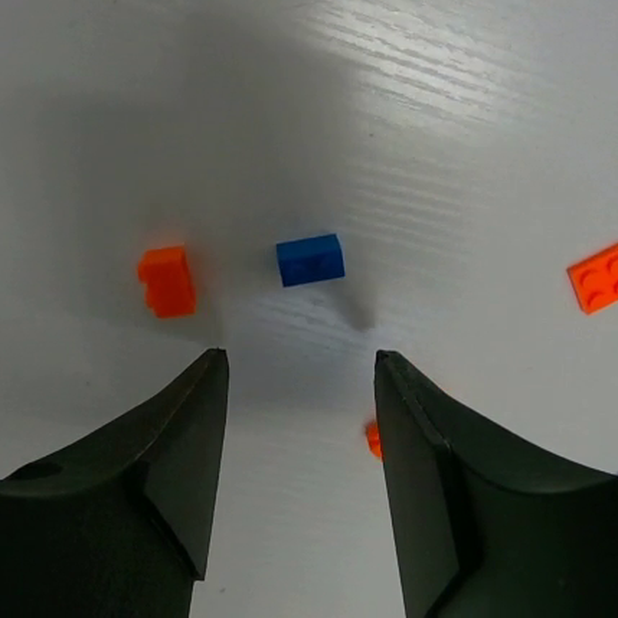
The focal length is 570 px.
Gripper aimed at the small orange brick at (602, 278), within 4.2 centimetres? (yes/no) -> no
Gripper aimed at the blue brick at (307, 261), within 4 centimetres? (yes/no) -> yes
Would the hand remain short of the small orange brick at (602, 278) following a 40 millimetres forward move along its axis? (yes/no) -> no
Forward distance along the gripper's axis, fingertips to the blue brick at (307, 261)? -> about 1.3 centimetres
